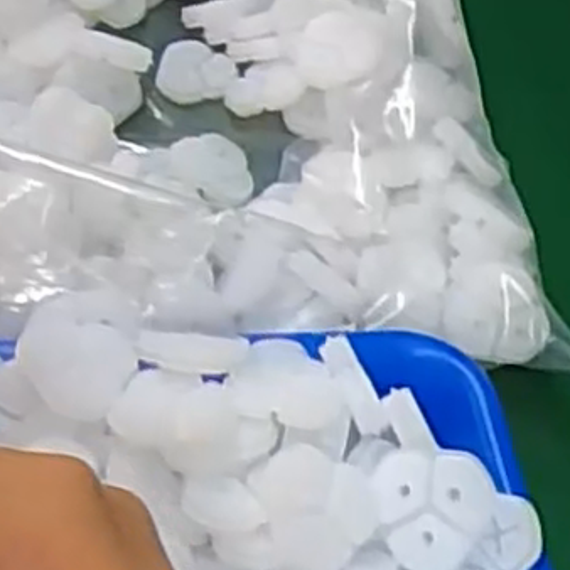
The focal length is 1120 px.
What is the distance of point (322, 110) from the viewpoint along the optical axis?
489 mm

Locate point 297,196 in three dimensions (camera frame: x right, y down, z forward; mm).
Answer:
(5, -34, 435)

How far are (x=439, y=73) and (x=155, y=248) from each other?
185 millimetres

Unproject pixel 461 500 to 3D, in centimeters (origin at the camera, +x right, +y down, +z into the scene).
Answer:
(5.2, 6.4, 33.7)

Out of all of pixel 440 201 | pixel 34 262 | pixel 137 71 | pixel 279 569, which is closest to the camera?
pixel 279 569

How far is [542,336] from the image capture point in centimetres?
40.5

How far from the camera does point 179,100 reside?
20.31 inches

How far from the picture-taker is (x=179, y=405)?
0.34 metres

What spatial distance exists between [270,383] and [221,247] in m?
0.09

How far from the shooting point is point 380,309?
401mm

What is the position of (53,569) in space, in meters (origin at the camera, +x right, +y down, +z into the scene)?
(-0.043, 0.052, 0.206)

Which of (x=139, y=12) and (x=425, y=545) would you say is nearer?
(x=425, y=545)

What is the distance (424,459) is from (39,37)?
28.9 centimetres

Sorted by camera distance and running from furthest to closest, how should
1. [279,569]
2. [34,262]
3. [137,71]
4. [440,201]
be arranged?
[137,71]
[440,201]
[34,262]
[279,569]

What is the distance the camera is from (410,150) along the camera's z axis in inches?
18.34

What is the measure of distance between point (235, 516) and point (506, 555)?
0.08m

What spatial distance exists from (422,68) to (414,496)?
0.25 meters

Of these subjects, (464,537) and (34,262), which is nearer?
(464,537)

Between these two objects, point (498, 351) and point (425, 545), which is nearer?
point (425, 545)

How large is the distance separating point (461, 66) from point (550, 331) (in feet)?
0.54

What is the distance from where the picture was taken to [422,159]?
464mm

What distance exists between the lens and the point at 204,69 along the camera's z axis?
1.709ft

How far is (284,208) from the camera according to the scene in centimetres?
43.4
